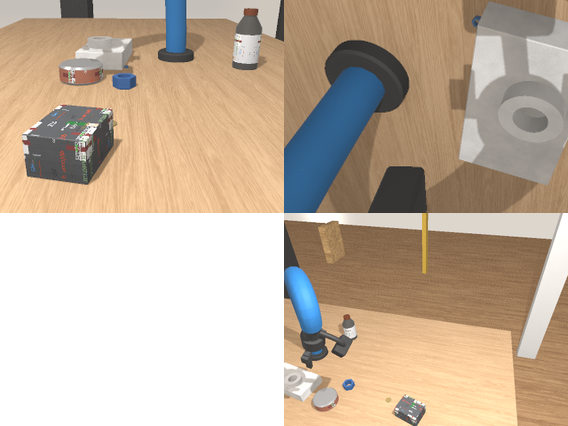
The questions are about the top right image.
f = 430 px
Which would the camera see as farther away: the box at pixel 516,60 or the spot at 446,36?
The spot at 446,36.
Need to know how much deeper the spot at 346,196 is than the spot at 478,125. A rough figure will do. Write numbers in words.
Twelve inches.
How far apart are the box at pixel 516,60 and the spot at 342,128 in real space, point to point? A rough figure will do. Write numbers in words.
Seven inches.
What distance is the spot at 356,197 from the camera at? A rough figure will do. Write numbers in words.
Twenty-eight inches.
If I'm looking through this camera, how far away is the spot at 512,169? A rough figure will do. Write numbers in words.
Eighteen inches.
